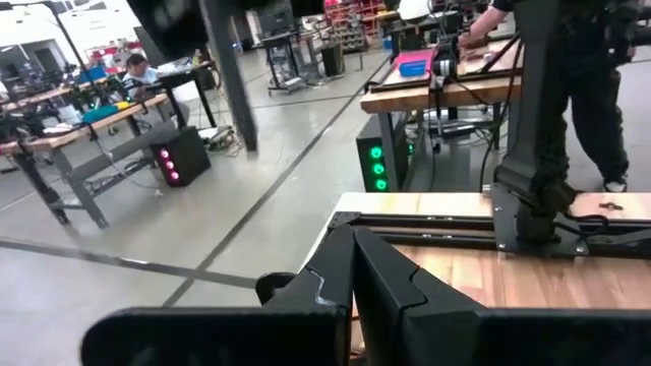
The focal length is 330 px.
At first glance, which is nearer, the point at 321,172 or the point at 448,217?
the point at 448,217

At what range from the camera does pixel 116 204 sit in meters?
3.40

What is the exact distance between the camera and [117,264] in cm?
243.0

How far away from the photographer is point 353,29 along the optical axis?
19.636ft

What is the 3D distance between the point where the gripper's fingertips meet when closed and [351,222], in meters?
0.60

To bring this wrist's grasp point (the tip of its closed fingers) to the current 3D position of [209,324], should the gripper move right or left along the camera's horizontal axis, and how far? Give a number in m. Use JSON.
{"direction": "left", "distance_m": 0.023}

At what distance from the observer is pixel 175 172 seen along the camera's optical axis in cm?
337.8

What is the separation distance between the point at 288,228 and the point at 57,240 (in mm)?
2294

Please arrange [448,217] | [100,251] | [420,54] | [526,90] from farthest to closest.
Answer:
[100,251]
[420,54]
[448,217]
[526,90]

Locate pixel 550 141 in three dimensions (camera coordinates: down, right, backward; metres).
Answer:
(-0.064, 0.326, -0.477)

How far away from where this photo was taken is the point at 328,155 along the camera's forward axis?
132.11 inches

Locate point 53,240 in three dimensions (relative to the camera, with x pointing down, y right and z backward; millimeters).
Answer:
(506, -2539, -3012)

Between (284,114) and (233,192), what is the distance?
7.310 ft

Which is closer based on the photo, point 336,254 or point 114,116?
point 336,254

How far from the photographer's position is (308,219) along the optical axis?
7.966 ft

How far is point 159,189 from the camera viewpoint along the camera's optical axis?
3.54 metres

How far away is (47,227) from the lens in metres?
3.30

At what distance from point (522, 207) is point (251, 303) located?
5.257ft

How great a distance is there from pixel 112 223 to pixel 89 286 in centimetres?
95.4

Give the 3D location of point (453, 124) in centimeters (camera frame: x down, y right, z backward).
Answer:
(-46.2, 94.4, -247.2)

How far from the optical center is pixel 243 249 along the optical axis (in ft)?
7.45

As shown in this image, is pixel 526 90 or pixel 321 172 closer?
pixel 526 90

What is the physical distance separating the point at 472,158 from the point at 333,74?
420.3cm

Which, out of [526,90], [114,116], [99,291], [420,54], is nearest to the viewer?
[526,90]

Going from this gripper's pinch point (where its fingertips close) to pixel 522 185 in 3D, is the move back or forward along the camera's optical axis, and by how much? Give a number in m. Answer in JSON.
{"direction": "forward", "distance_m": 0.391}

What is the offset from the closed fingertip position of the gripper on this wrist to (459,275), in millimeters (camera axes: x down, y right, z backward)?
(128, 206, -429)

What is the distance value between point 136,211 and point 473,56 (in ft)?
10.29
